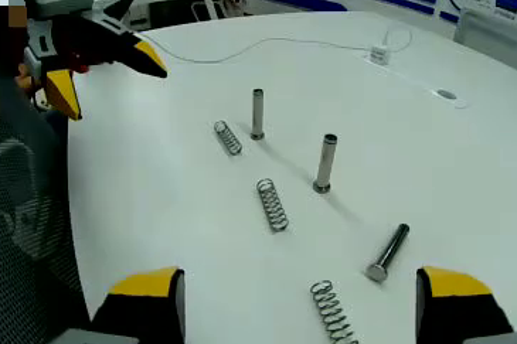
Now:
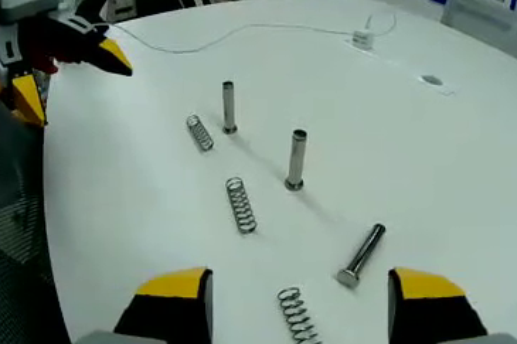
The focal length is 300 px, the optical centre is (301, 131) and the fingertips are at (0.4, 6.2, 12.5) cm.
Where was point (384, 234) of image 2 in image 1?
[408, 233]
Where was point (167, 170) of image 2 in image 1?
[196, 172]
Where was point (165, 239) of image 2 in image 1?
[193, 238]
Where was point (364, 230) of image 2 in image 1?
[390, 229]
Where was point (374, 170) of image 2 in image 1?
[395, 176]
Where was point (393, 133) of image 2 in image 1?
[411, 143]
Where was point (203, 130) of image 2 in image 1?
[231, 136]
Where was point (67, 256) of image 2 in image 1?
[91, 253]
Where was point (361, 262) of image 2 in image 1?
[388, 259]
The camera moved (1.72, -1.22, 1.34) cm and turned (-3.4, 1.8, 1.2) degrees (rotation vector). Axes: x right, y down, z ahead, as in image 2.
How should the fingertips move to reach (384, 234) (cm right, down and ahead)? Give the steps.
Same point in image 1: (408, 233)
Lens distortion: too large to triangulate
Estimated depth ≈ 23.1 cm
Right of the camera ≈ 6.8 cm
Down from the camera ≈ 8.5 cm
From the fingertips = (right, down, depth) − fingertips = (6.8, 8.5, 23.1) − (0.4, 6.2, 12.5) = (6.4, 2.3, 10.6) cm
Between the fingers? no
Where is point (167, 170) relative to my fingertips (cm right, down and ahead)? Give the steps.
Same point in image 1: (196, 172)
Lens distortion: too large to triangulate
Estimated depth ≈ 26.5 cm
Right of the camera ≈ -12.8 cm
Down from the camera ≈ 3.8 cm
From the fingertips = (right, down, depth) − fingertips = (-12.8, 3.8, 26.5) − (0.4, 6.2, 12.5) = (-13.2, -2.4, 14.0) cm
Between the fingers? no
